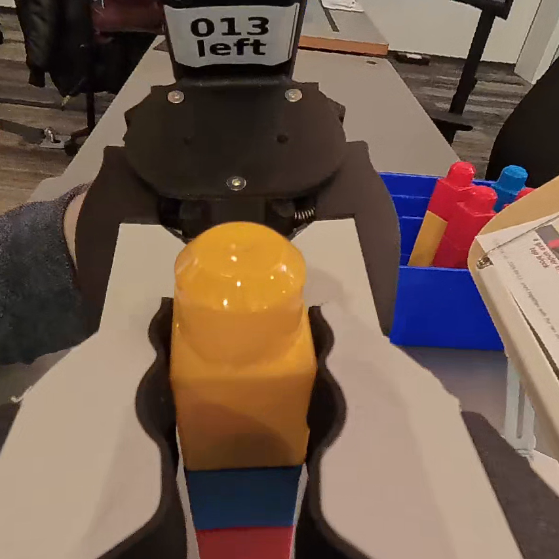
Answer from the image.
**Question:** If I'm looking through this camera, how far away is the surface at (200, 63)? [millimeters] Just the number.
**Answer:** 188

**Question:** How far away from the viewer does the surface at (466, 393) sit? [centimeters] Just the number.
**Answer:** 50.8

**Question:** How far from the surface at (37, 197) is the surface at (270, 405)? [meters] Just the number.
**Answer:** 0.697

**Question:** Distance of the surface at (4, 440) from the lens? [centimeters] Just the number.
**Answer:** 7.8

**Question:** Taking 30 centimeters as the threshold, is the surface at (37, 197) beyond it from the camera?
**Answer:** Yep.

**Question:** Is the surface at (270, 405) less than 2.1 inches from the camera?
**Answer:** Nope.

